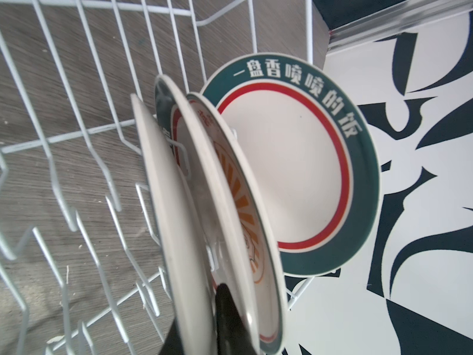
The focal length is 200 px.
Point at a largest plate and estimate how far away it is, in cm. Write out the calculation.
Position in the image: (298, 123)
Edge pixels: (258, 53), (352, 255)
Apparent size = sqrt((352 - 258)**2 + (255 - 53)**2) = 223 px
Real size ~ 14.1 cm
Distance = focal length * real size / apparent size = 200 * 14.1 / 223 = 12.6 cm
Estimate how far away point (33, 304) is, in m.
0.17
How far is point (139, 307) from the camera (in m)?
0.23
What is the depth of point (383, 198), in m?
0.36
